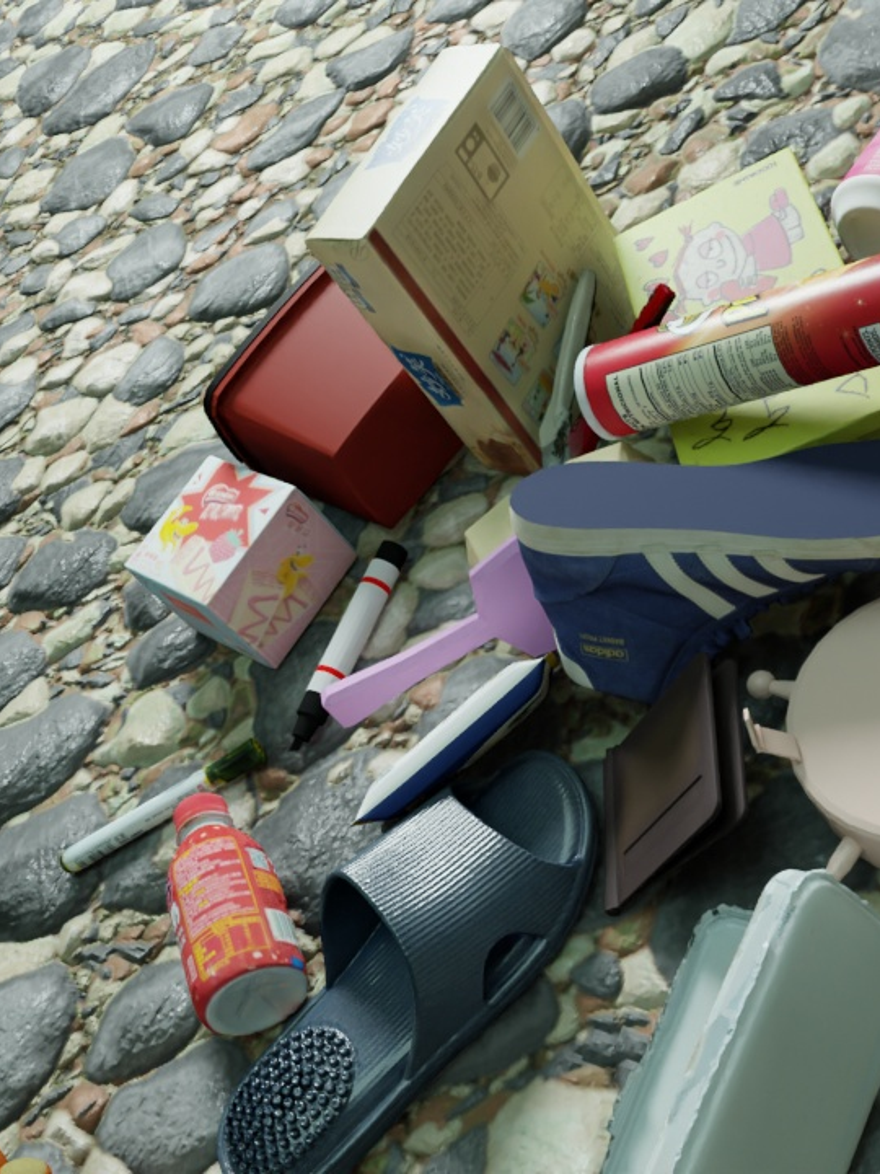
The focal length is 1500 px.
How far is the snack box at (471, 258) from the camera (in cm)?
88.9
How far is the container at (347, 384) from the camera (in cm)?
99.0
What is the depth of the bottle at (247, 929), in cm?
81.2
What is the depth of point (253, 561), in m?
0.911
